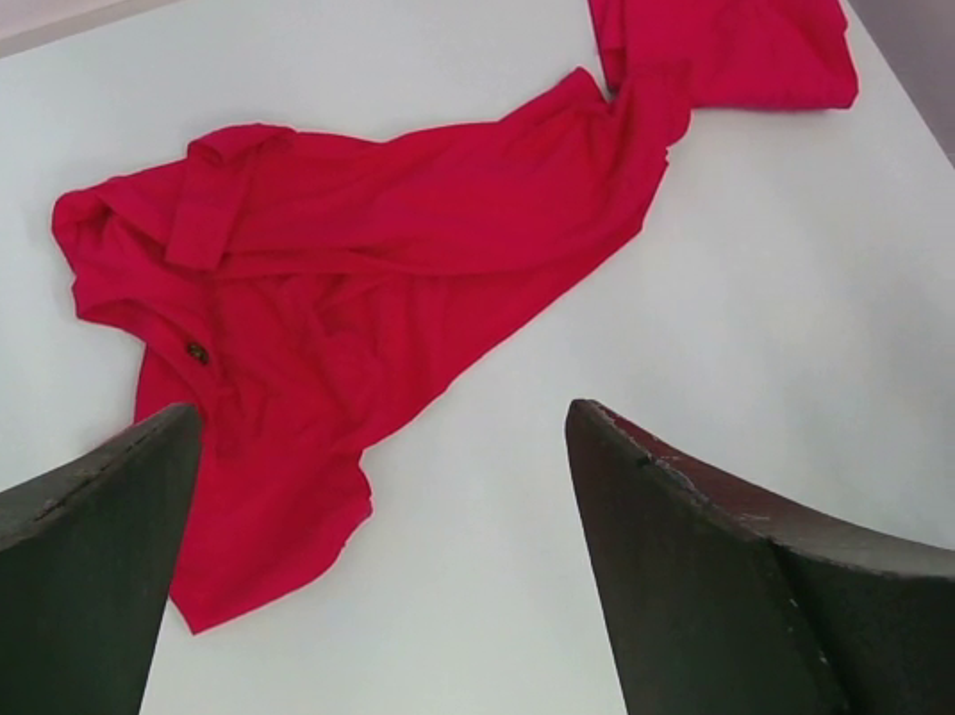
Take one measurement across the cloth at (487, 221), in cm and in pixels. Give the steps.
Actual size ≈ 68.8 cm
Opposite edges: (136, 416), (843, 25)
Size in the image = sqrt((843 - 136)^2 + (416 - 25)^2) = 808 px
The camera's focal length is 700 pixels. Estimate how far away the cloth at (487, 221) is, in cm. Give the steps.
Depth = focal length * actual size / size in the image = 700 * 68.8 / 808 = 59.6 cm
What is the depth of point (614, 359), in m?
0.575
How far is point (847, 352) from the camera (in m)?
0.584
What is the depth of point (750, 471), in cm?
55.8
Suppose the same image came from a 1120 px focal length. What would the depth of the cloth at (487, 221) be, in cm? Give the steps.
Depth = focal length * actual size / size in the image = 1120 * 68.8 / 808 = 95.4 cm
